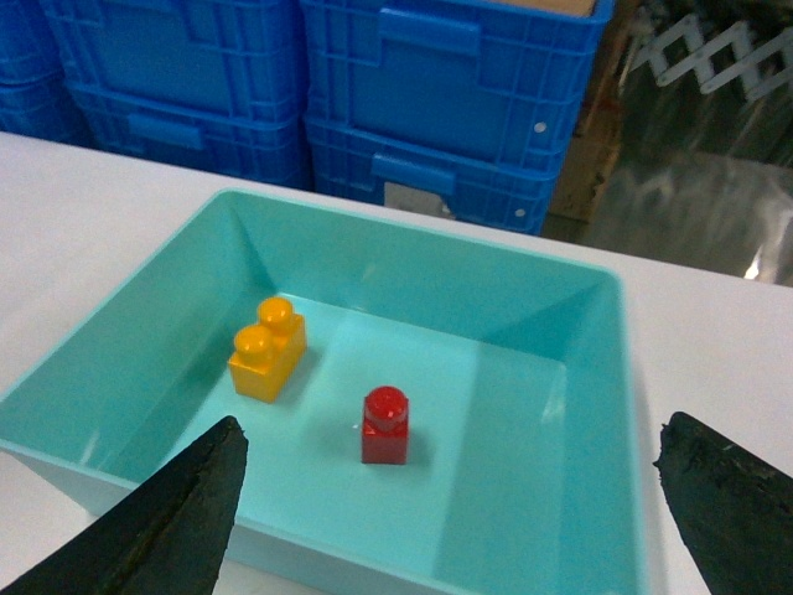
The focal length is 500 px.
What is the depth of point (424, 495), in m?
0.329
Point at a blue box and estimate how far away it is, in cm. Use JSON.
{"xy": [227, 58], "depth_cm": 54.9}
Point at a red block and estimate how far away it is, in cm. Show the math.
Position in the image: (384, 428)
Edges: (362, 425), (408, 425)
Apparent size = 408 - 362 = 46 px
True size ≈ 3.0 cm
Distance from the camera = focal length · true size / apparent size = 500 · 3.0 / 46 = 32.6 cm
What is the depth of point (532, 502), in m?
0.331
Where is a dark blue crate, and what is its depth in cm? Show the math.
Position in the image: (502, 197)
Edges: (312, 154), (546, 209)
Apparent size = √((546 - 312)² + (209 - 154)²) = 240 px
True size ≈ 30.5 cm
Distance from the camera = focal length · true size / apparent size = 500 · 30.5 / 240 = 63.5 cm
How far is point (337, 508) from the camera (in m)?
0.320
